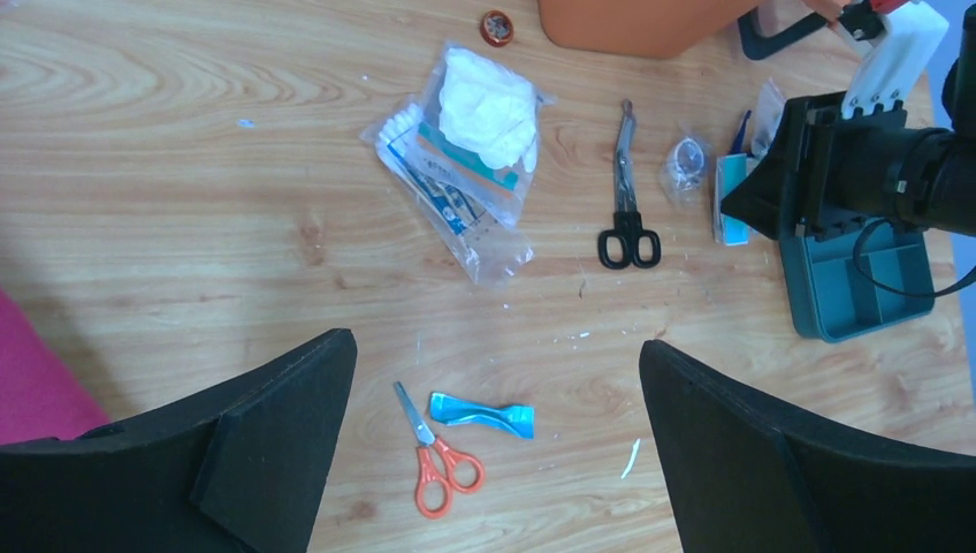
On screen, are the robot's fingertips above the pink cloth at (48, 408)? yes
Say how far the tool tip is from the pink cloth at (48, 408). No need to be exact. 21cm
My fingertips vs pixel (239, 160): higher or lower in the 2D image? lower
